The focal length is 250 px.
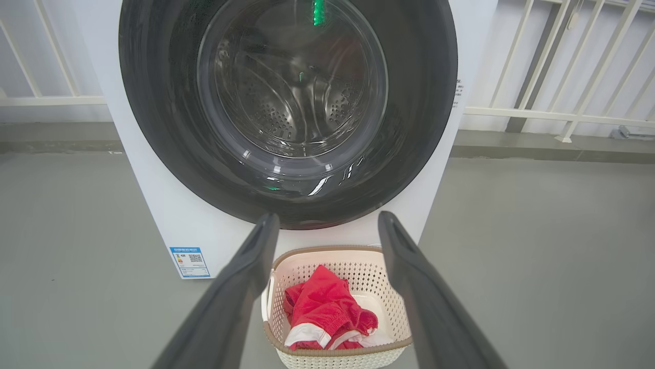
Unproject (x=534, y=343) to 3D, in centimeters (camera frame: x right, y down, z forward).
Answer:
(45.5, 35.5, 51.9)

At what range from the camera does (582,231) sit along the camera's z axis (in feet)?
2.710

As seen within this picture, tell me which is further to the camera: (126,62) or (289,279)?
(289,279)

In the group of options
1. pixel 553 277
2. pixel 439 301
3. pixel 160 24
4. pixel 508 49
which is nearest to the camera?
pixel 439 301

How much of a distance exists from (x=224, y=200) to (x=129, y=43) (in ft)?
0.876

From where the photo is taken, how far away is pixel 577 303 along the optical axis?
1.962ft

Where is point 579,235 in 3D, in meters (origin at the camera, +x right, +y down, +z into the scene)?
(0.860, 0.190, 0.809)

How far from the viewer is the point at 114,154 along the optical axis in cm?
116.4

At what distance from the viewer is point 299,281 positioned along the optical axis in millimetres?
583

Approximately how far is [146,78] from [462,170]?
3.980ft

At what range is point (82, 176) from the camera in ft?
3.302

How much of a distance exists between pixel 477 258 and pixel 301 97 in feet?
2.210

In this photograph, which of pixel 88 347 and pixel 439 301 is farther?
pixel 88 347

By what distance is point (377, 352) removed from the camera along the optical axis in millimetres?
384

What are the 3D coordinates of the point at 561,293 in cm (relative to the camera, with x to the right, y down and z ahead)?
(61.4, 29.8, 62.3)

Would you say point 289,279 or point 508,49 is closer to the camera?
point 289,279

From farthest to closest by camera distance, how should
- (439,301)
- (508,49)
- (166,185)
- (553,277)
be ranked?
1. (508,49)
2. (553,277)
3. (166,185)
4. (439,301)

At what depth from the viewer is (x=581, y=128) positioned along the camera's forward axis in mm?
1410

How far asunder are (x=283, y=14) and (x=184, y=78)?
16.9 centimetres

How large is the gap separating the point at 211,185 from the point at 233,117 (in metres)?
0.126

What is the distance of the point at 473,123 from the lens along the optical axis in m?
1.446

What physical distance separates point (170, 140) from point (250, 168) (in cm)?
13.5

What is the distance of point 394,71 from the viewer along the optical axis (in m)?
0.367
